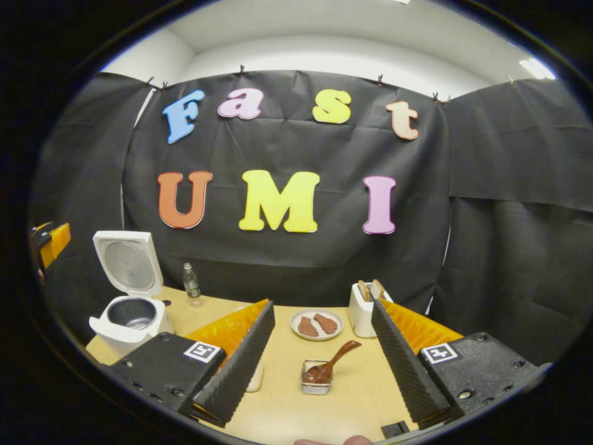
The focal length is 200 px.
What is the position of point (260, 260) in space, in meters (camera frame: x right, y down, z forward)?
(-0.170, 0.196, 0.892)

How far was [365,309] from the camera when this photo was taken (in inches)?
21.54

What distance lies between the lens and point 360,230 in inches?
34.88

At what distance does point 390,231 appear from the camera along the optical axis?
34.53 inches

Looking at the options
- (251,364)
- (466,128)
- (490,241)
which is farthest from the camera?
(466,128)

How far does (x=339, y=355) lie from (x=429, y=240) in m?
0.841

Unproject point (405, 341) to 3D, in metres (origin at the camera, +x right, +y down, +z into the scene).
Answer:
(0.054, 0.071, 0.074)

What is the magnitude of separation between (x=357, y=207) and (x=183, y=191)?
84.0 cm

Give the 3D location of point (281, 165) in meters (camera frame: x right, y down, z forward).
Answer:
(-0.073, -0.299, 0.887)

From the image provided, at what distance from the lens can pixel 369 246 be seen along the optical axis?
893 millimetres

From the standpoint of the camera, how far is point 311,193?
0.898 meters

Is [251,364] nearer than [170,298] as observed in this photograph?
Yes

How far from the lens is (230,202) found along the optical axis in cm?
87.6

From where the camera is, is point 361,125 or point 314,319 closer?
point 314,319

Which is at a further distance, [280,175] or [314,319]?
[280,175]

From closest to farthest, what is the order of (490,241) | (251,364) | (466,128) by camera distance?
(251,364), (490,241), (466,128)

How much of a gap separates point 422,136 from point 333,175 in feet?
1.888

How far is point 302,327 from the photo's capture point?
0.638 m

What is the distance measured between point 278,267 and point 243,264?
0.548 feet

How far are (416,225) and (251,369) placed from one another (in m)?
1.023

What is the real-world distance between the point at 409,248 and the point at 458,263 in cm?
29.8

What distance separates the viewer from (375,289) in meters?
0.638

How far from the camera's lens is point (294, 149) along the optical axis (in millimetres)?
882
